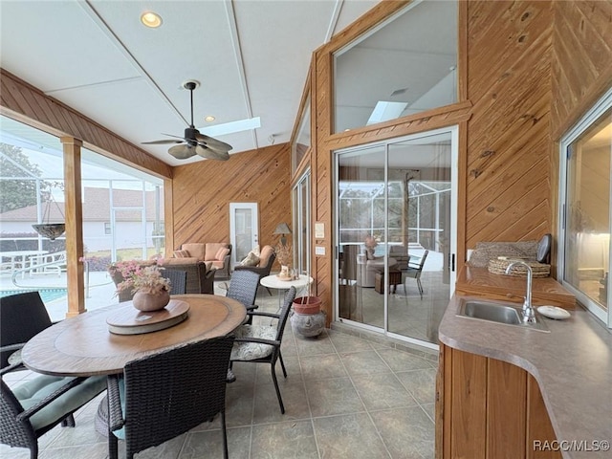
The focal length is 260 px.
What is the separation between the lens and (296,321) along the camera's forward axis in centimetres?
321

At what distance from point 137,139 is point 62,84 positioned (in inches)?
84.9

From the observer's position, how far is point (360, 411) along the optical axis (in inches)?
78.9

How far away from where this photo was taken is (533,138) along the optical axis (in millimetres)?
2238

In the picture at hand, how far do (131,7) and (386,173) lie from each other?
2.88 meters

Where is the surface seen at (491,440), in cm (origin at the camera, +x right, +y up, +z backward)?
(85, -97, -121)

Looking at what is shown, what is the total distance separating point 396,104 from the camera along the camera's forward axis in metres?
2.99

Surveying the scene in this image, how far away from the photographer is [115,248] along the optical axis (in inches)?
305

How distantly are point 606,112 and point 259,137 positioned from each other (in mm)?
6207

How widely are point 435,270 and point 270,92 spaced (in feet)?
11.9

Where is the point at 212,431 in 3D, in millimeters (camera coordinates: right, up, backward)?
(-654, -1418, -1842)

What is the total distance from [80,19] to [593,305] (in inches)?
170

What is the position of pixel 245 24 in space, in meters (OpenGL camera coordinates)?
(-0.62, 2.08, -2.66)

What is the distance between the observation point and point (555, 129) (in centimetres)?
206

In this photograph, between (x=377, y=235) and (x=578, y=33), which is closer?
(x=578, y=33)

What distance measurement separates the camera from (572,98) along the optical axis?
174 cm

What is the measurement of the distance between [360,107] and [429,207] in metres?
1.52

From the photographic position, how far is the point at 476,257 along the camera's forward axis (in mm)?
2408

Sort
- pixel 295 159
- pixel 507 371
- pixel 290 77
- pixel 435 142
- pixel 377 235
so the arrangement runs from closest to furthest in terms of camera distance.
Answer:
pixel 507 371 < pixel 435 142 < pixel 377 235 < pixel 290 77 < pixel 295 159

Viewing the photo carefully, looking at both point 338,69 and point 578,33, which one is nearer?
point 578,33

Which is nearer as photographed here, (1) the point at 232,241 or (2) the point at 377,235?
(2) the point at 377,235

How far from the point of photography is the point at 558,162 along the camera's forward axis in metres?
2.08

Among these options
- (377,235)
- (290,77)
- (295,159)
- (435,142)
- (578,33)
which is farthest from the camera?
(295,159)
